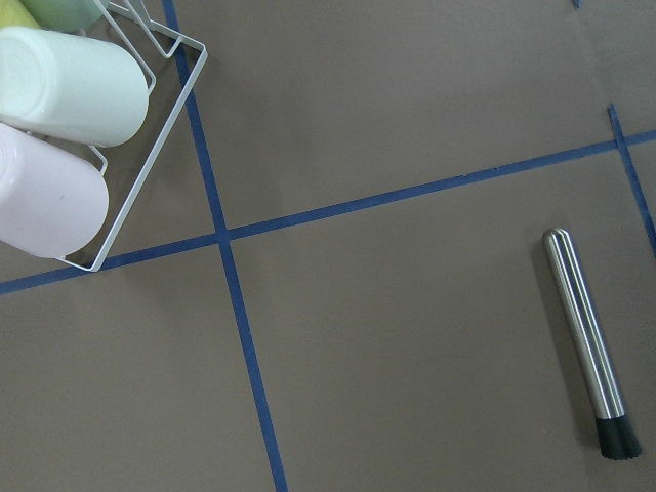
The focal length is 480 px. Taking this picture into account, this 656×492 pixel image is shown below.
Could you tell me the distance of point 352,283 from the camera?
43.0 centimetres

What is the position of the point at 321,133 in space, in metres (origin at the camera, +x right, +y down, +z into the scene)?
(-0.007, -0.107, 0.444)

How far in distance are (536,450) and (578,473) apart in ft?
0.14

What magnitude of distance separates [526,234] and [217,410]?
1.057 feet

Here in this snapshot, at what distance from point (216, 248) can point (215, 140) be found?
99 millimetres

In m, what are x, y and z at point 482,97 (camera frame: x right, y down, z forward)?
(0.149, -0.147, 0.463)

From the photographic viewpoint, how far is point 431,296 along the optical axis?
435 mm

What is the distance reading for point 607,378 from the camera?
0.42 meters

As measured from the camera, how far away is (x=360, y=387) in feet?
1.37

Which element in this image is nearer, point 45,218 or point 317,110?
point 45,218

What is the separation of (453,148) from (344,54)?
13.7cm

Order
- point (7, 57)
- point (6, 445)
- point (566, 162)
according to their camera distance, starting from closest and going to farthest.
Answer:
point (7, 57) → point (6, 445) → point (566, 162)

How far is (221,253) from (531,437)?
322mm

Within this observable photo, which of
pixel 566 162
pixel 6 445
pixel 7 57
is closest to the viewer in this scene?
pixel 7 57

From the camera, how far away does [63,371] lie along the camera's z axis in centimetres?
39.8

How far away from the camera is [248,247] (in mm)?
425

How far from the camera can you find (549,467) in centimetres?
42.5

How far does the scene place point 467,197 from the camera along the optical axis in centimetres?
45.0

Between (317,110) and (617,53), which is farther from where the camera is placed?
(617,53)

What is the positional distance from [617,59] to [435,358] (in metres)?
0.36

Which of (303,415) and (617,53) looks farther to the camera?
(617,53)

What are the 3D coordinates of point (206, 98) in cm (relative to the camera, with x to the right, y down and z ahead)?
(-11.2, -13.8, 43.9)

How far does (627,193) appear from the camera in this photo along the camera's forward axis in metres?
0.47
